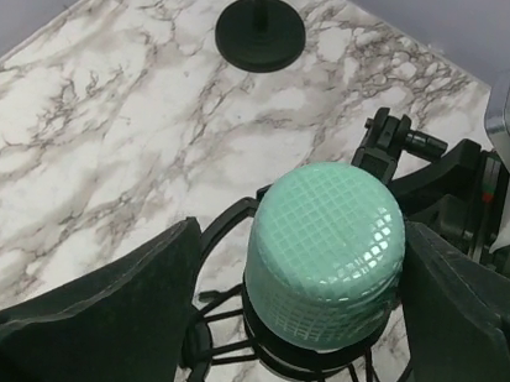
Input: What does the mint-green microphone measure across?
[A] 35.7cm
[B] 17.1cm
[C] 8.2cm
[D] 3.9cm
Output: D
